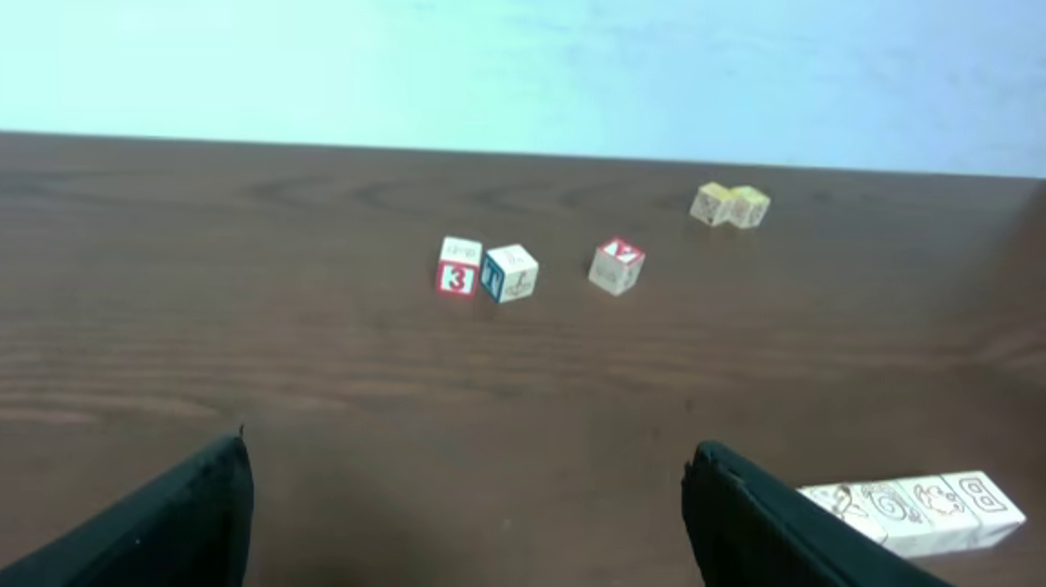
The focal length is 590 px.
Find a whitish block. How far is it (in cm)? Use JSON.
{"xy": [617, 263], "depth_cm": 45.3}
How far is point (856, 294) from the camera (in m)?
0.518
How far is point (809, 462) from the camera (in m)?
0.356
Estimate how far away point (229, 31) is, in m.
0.525
